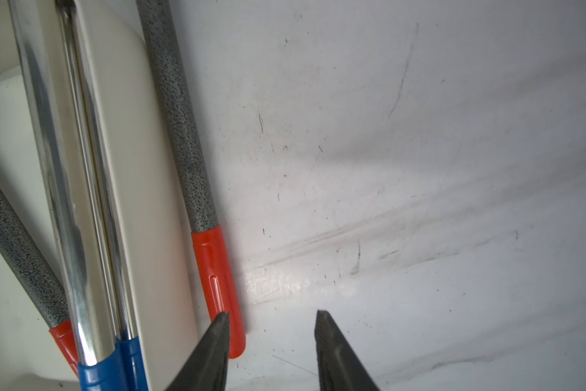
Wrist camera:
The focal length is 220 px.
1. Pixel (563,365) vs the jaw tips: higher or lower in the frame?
lower
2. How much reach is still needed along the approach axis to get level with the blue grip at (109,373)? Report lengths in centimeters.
2.5
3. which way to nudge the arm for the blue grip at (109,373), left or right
left
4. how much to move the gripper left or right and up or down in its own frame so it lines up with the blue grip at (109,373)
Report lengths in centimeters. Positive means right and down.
(-11.8, 8.7)
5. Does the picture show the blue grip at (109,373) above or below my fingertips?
below
